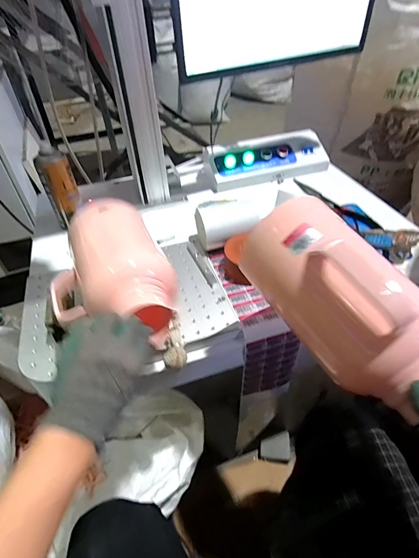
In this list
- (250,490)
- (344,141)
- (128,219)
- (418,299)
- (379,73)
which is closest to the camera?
(418,299)

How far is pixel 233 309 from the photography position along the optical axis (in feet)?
1.814

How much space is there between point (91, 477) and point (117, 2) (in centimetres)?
90.3

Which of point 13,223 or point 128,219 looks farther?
point 13,223

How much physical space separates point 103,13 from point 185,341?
0.551m

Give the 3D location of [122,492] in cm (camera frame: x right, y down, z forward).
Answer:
(-17.7, 43.5, 67.2)

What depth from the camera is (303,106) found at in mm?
1447

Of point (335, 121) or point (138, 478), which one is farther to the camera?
point (335, 121)

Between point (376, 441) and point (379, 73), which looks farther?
point (379, 73)

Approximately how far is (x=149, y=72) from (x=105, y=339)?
529mm

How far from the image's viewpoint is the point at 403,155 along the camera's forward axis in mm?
1201

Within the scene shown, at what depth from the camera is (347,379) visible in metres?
0.332

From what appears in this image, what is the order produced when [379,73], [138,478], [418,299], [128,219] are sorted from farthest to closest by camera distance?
[379,73]
[138,478]
[128,219]
[418,299]

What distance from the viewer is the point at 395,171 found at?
1243 millimetres

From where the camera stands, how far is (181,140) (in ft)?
7.437

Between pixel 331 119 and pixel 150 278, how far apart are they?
46.67 inches

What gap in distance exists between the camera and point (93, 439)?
0.324 meters

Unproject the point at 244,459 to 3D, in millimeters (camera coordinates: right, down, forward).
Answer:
(95, 484, 884)

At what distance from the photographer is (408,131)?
113.3 centimetres

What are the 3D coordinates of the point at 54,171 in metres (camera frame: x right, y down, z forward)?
(-0.308, -0.214, 0.657)

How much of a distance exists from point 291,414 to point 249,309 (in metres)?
0.534

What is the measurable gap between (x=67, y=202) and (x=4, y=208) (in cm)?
65.7

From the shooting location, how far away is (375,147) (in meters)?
1.169
